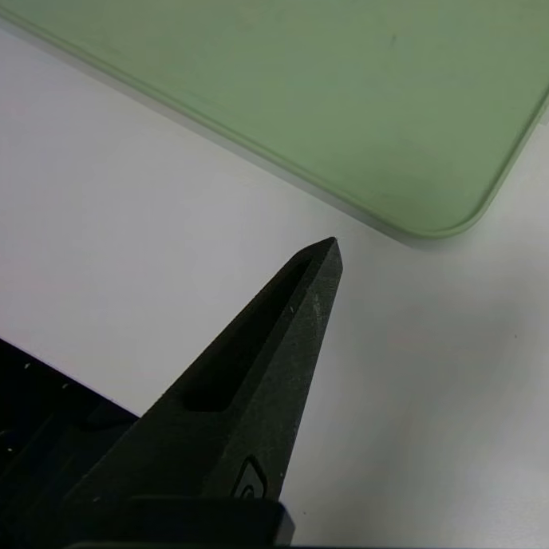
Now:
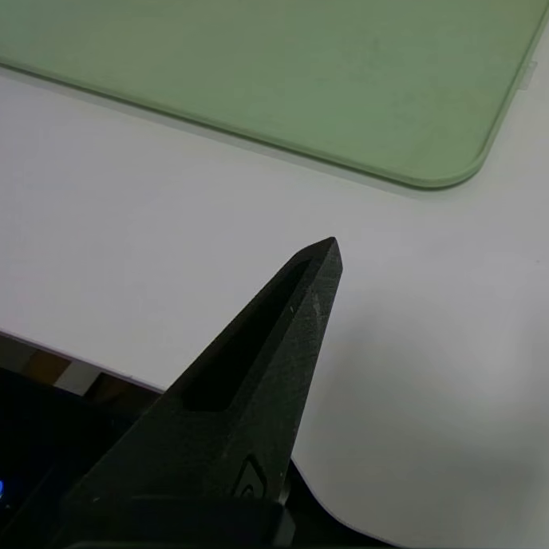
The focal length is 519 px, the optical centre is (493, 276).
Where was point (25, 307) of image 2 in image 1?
[18, 311]
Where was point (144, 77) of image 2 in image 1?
[145, 51]
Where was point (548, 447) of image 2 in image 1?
[487, 530]
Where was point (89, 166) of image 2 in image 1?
[84, 156]
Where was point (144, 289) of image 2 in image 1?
[132, 308]
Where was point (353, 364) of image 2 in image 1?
[321, 419]
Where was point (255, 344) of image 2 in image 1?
on the gripper
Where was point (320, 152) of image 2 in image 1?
[318, 176]
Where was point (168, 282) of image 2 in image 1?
[155, 305]
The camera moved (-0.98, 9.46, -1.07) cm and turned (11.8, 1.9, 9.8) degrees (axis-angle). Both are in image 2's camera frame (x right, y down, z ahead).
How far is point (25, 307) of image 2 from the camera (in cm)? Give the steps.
Same point in image 1: (18, 311)
Lens distortion: too large to triangulate
Depth ≈ 24.8 cm
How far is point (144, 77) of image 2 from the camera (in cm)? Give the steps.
Same point in image 1: (145, 51)
Lens distortion: small
With the camera's turn undone = (145, 51) rotated by (-11.8, -1.9, -9.8) degrees = (115, 225)
Parallax in y = 225 − 77 = 148 px
Pixels from centre = 225 − 276 = -51 px
Depth = (focal length × move down − pixels from centre × move ahead) / parallax = (519 × 9.46 − (-51) × (-1.07)) / 148 = (4909.74 − 54.57) / 148 = 4855.17 / 148 = 32.8 cm
